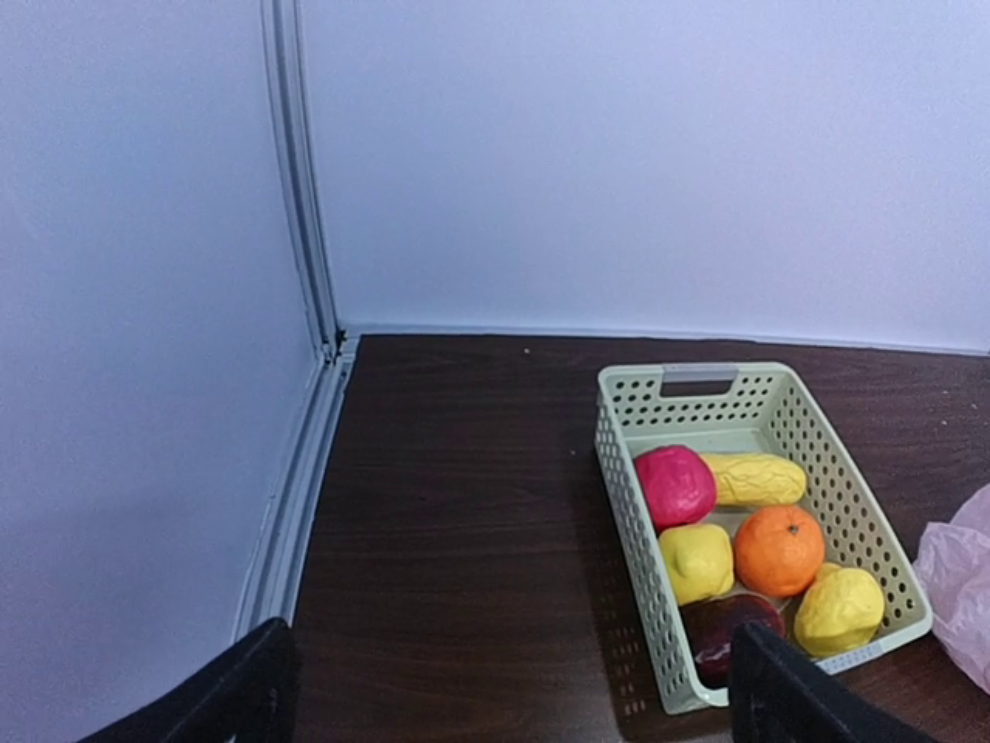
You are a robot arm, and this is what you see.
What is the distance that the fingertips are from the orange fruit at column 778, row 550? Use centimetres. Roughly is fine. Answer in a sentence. Right now, the orange fruit at column 778, row 550 is 32 cm from the gripper tips.
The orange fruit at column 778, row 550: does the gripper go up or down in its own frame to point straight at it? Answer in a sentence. For pointing at the orange fruit at column 778, row 550, the required vertical shift in gripper coordinates is down.
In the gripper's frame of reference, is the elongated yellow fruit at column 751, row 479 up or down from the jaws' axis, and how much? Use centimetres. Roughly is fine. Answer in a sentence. The up/down move of the end effector in its own frame that lines it up with the elongated yellow fruit at column 751, row 479 is 16 cm down.
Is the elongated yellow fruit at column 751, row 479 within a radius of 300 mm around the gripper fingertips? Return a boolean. False
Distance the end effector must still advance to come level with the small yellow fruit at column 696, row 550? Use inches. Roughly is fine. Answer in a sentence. Only counting the approach direction, the small yellow fruit at column 696, row 550 is forward of the fingertip plane by 8 in.
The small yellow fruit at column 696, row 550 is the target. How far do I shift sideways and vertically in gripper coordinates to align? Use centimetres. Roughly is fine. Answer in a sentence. To center the small yellow fruit at column 696, row 550 on the tool axis, the gripper moves 13 cm to the right and 15 cm down.
